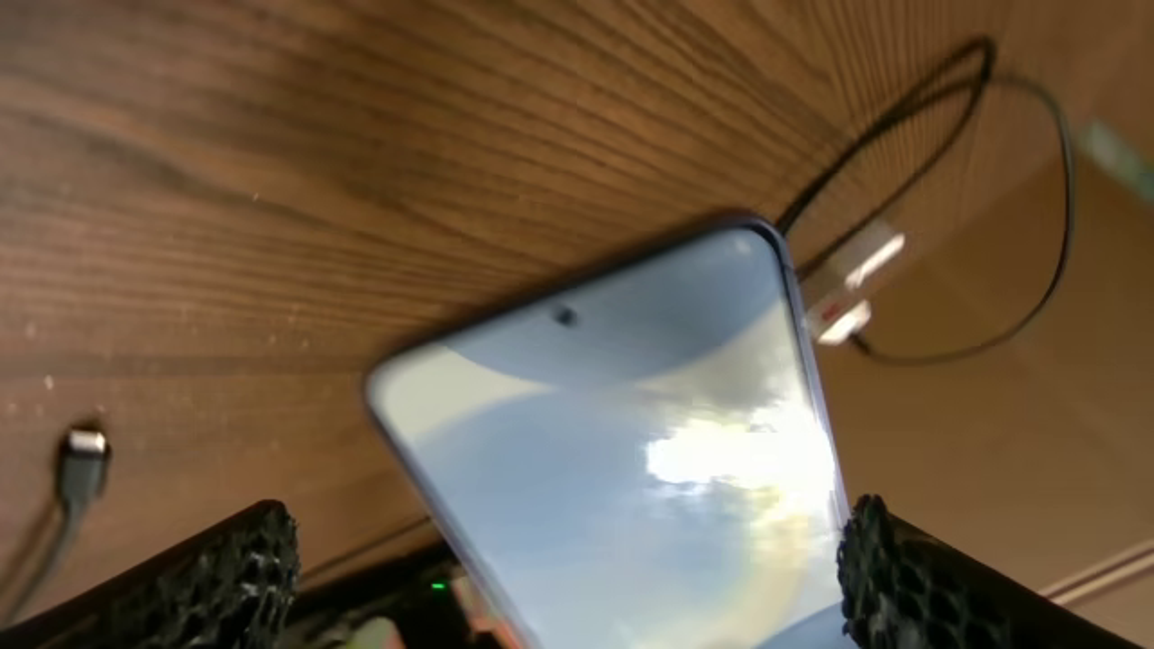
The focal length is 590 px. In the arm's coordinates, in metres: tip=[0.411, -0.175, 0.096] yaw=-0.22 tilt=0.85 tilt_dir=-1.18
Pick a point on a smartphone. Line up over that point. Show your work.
Smartphone: at (630, 449)
Where the gripper would land: (502, 418)
Offset right in the image ~ 0.017 m
Offset up in the image ~ -0.008 m
Image right, in the arm's axes = (cos(yaw), sin(yaw)) = (cos(-0.22), sin(-0.22)) = (0.976, -0.218)
Image up, in the arm's axes = (-sin(yaw), cos(yaw)) = (0.218, 0.976)
Move = offset right * image right + offset up * image up = 0.017 * (0.976, -0.218) + (-0.008) * (0.218, 0.976) = (0.015, -0.012) m
Target = tip + move = (0.411, -0.175) + (0.015, -0.012) = (0.426, -0.187) m
Length of the move = sqrt(0.015**2 + (-0.012)**2) = 0.019 m
Lined up before the move (within 0.02 m)? 0.019 < 0.02, so yes
